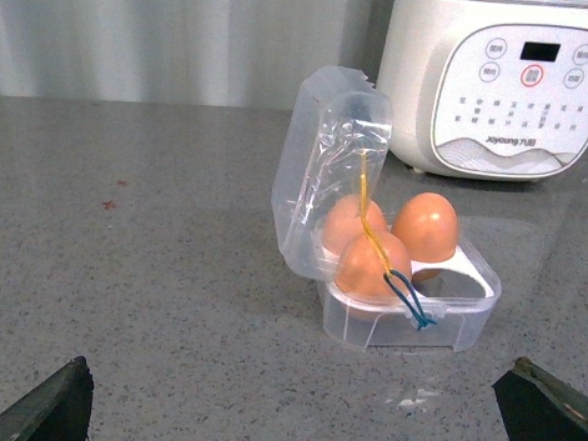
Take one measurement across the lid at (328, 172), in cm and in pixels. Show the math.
Physical span: about 10.5 cm
Edges: (302, 274), (356, 70)
Span in the image = sqrt((356 - 302)^2 + (274 - 70)^2) = 211 px
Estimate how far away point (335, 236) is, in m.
0.263
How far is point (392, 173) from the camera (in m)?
0.530
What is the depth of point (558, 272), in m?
0.370
